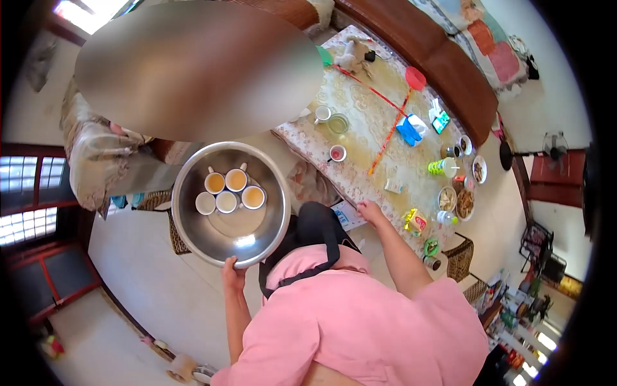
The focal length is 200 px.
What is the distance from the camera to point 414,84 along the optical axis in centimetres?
85.3

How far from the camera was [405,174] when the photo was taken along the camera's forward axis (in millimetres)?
885

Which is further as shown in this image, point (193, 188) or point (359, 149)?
point (359, 149)

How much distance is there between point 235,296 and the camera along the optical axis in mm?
469

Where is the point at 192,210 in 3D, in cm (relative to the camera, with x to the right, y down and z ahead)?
(-32.6, 5.6, 55.7)

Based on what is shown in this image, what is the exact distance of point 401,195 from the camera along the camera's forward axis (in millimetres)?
886

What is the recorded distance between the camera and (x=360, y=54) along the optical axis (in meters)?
0.79

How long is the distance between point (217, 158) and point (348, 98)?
2.155ft

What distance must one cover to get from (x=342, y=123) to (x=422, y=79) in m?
0.65

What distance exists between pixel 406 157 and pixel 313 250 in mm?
731

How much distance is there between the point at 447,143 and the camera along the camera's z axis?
86.2 cm

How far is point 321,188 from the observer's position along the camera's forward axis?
1383 mm

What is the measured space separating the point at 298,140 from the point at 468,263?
1.82 metres

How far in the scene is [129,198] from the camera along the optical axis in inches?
47.43

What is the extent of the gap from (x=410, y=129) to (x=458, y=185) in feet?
1.59

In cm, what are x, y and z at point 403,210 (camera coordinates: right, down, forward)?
(55.2, 9.2, 90.0)

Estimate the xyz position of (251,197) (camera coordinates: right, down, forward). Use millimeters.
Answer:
(-141, 17, 616)

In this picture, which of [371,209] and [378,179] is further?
[378,179]

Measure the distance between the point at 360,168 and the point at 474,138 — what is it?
1161 mm

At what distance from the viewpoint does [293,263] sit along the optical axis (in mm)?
451
